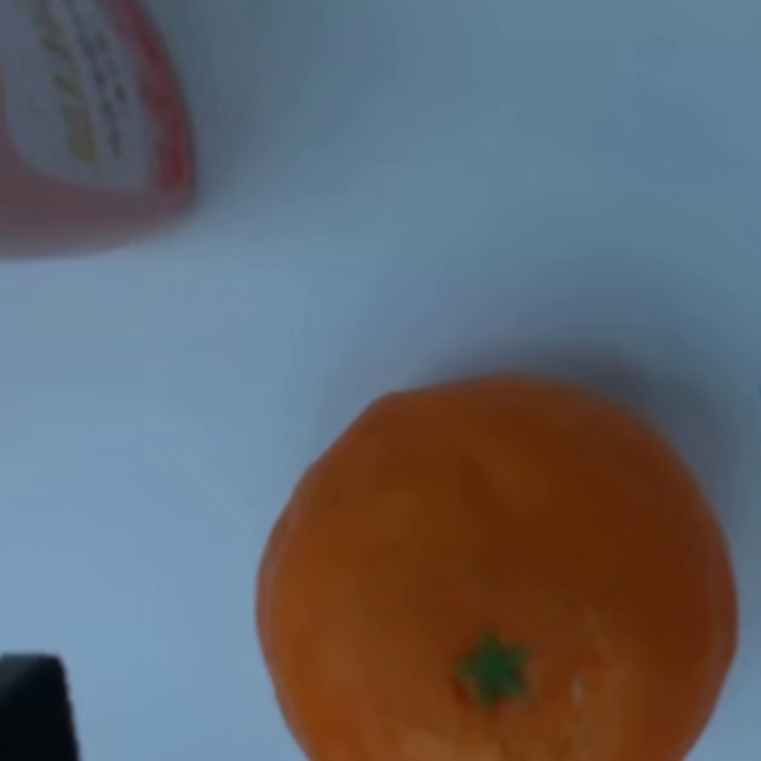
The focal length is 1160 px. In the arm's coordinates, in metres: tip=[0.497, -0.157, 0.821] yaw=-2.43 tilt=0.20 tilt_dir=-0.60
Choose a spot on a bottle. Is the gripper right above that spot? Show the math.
Bottle: pixel (39, 133)
Where the gripper would land: (543, 565)
Error right in the image ≈ -0.065 m
Error up in the image ≈ 0.059 m
Image right, in the arm's axes = (cos(yaw), sin(yaw)) = (cos(-2.43), sin(-2.43)) = (-0.757, -0.653)
Image up, in the arm's axes = (-sin(yaw), cos(yaw)) = (0.653, -0.757)
Move = error right * image right + error up * image up = -0.065 * (-0.757, -0.653) + 0.059 * (0.653, -0.757) = (0.088, -0.002) m
New position = tip + move = (0.497, -0.157) + (0.088, -0.002) = (0.585, -0.159) m
Length of the move = sqrt(0.088^2 + (-0.002)^2) = 0.088 m
Lined up (within 0.02 m)? 0.088 >= 0.02, so no
